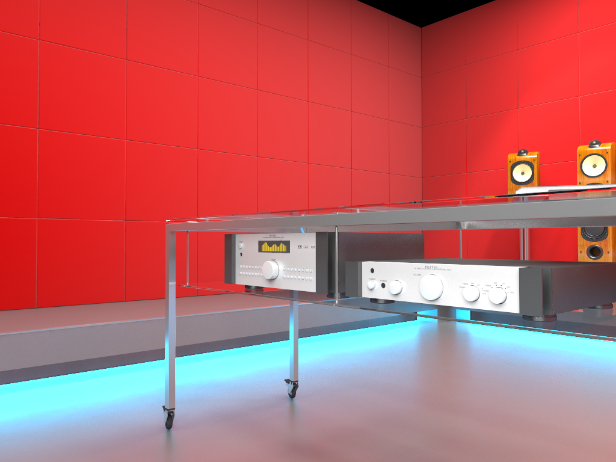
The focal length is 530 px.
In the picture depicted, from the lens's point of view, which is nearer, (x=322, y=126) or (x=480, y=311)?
(x=480, y=311)

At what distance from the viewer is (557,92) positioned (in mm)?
4288

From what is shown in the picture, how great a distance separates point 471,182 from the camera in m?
4.86

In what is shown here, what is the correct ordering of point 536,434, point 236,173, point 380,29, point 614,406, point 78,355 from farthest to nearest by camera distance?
point 380,29
point 236,173
point 78,355
point 614,406
point 536,434

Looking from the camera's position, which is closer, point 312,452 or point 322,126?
point 312,452

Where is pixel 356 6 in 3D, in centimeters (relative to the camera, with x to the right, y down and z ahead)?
(43, -198, 470)

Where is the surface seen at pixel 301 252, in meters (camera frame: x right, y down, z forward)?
(-0.02, 0.05, 1.30)

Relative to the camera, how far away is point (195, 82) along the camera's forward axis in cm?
363

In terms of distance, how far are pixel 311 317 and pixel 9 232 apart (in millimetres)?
1741

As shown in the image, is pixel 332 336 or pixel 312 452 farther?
pixel 332 336

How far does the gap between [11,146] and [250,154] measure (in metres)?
1.58

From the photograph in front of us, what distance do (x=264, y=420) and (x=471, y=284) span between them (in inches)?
44.8

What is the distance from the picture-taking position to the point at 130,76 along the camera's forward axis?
3335 mm

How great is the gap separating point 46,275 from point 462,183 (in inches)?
140

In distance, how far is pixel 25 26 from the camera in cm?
295

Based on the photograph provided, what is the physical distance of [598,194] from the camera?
0.79 m

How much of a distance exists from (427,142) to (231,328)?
3.18 metres

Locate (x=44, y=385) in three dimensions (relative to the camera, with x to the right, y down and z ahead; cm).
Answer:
(-113, 66, 229)

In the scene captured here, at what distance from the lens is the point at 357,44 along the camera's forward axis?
185 inches

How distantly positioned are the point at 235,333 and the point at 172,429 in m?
1.12

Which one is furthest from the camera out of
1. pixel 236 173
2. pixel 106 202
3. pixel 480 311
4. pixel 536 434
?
pixel 236 173

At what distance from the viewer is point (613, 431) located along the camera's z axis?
5.67 ft

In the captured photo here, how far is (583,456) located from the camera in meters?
1.52
